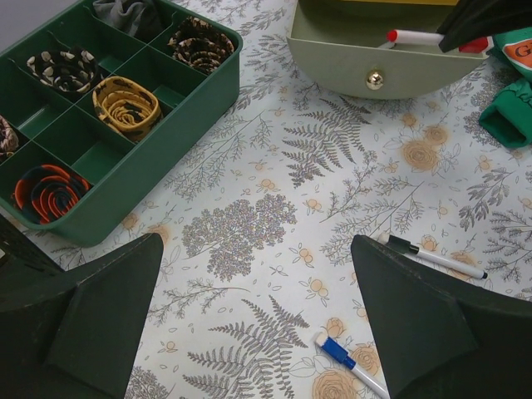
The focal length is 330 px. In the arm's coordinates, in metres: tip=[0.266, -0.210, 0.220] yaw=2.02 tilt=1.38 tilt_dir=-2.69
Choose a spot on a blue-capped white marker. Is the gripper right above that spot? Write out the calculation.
Blue-capped white marker: at (326, 342)
Going straight down, the gripper lands at: (258, 316)
Offset right in the picture ≈ 0.063 m
Offset up in the picture ≈ -0.025 m
Picture right, in the arm's axes = (cos(yaw), sin(yaw)) = (cos(2.02), sin(2.02)) = (-0.434, 0.901)
Picture up, in the arm's axes = (-sin(yaw), cos(yaw)) = (-0.901, -0.434)
Move = offset right × picture right + offset up × picture up = 0.063 × (-0.434, 0.901) + (-0.025) × (-0.901, -0.434) = (-0.005, 0.068) m
Goal = tip + move = (0.266, -0.210) + (-0.005, 0.068) = (0.261, -0.142) m
Length of the move = √((-0.005)² + 0.068²) = 0.068 m
Lined up (within 0.02 m)? 0.068 ≥ 0.02, so no
